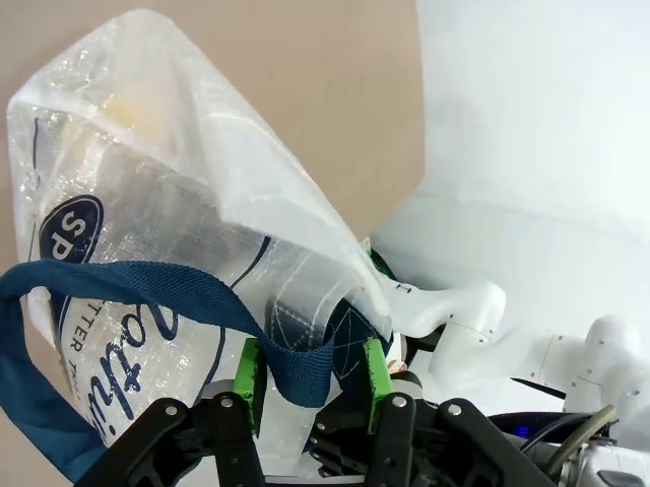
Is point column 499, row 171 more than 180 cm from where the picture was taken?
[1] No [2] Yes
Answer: [1] No
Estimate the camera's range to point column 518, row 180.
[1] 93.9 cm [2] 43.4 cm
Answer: [1] 93.9 cm
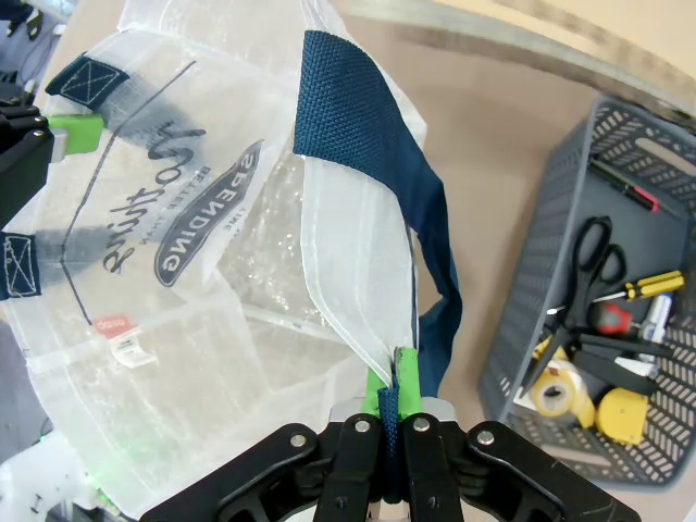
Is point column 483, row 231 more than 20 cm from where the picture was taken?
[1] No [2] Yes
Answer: [2] Yes
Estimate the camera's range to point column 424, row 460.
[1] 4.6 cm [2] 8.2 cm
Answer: [2] 8.2 cm
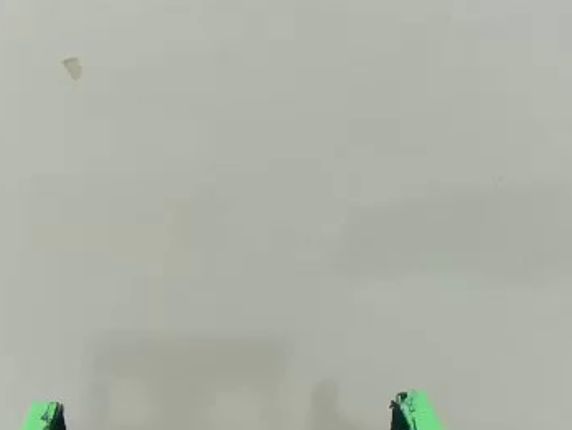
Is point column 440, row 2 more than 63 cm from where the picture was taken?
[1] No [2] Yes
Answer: [1] No
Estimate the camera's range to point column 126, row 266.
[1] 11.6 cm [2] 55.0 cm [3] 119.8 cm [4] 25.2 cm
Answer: [4] 25.2 cm
